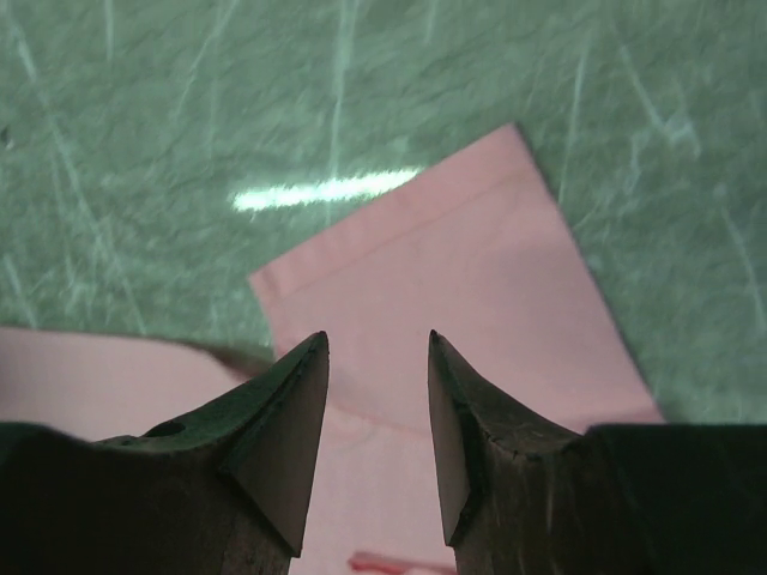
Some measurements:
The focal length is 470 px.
* **the pink cloth at 464,254 L/R of the fingertips:** right
* **the pink cloth at 464,254 along-axis offset from fingertips:** 8.1 cm
